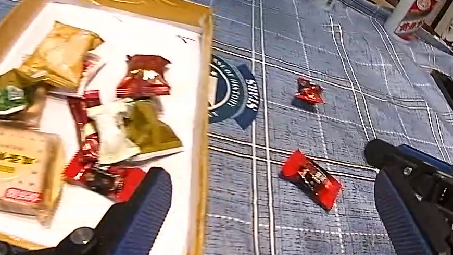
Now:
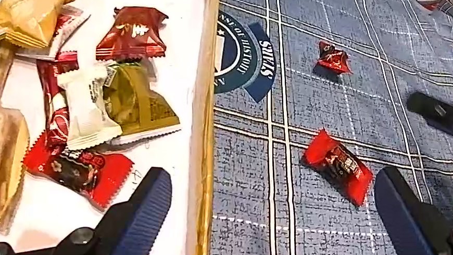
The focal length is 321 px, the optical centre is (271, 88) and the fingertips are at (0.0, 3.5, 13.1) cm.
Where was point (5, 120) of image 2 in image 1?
[48, 142]
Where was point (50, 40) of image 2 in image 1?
[78, 81]
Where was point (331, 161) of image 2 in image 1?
[303, 175]
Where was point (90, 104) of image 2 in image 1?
[116, 130]
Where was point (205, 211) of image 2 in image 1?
[202, 209]
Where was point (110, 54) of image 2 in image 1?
[127, 93]
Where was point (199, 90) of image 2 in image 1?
[197, 120]
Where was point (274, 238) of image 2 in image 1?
[257, 232]
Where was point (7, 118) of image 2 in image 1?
[49, 141]
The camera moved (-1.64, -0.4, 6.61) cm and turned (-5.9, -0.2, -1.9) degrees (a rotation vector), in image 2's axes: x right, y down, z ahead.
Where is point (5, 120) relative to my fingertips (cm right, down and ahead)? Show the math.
In image 1: (48, 142)
Lens distortion: too large to triangulate
Depth ≈ 14.4 cm
Right of the camera ≈ -16.1 cm
Down from the camera ≈ 1.9 cm
Offset = (right, down, depth) - fingertips = (-16.1, 1.9, 14.4) - (0.0, 3.5, 13.1) = (-16.1, -1.6, 1.3) cm
Is that point where the fingertips would close? no
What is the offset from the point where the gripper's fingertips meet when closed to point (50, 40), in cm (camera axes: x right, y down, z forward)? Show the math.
In image 1: (78, 81)
Lens distortion: too large to triangulate
Depth ≈ 19.3 cm
Right of the camera ≈ -16.2 cm
Down from the camera ≈ -3.5 cm
Offset = (right, down, depth) - fingertips = (-16.2, -3.5, 19.3) - (0.0, 3.5, 13.1) = (-16.2, -7.0, 6.2) cm
Is that point where the fingertips would close? no
